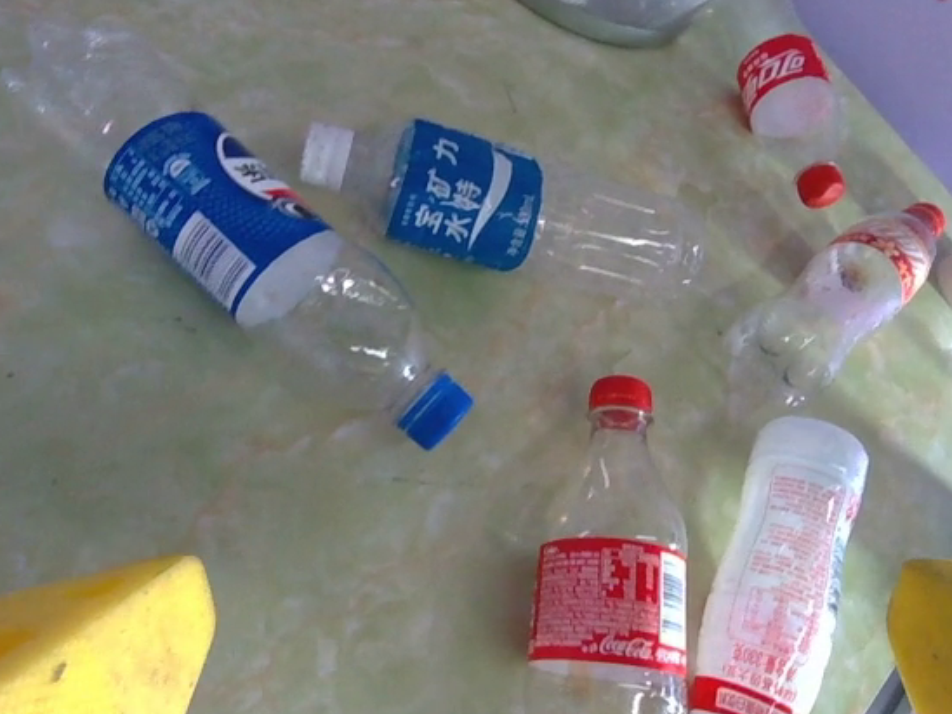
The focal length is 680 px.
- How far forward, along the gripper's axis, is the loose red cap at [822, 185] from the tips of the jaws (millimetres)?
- ~395 mm
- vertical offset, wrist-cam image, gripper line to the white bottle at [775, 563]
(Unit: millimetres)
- down by 161 mm
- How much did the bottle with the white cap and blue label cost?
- Can't tell from the photo.
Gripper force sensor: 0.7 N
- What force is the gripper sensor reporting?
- 0.7 N
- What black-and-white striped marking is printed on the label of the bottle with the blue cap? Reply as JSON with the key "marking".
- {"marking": "barcode"}
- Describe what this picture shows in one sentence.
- Several plastic drink bottles, some with red or blue labels, lie on a mottled greenish surface, with yellow gripper tips at the bottom corners.
